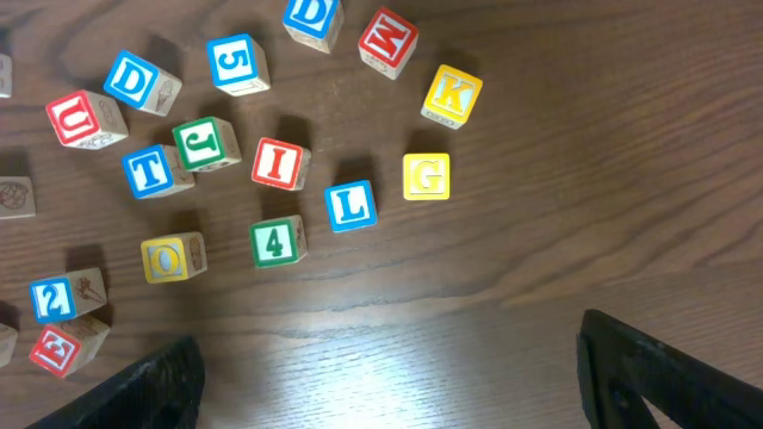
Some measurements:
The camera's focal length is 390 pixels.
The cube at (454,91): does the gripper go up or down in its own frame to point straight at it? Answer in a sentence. To aim directly at the cube at (454,91), the end effector must shift, in its own frame, up.
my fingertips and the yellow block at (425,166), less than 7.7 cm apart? No.
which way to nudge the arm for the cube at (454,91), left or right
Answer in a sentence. Relative to the end effector, the cube at (454,91) falls on the right.
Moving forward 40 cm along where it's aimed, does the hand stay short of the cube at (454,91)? No.
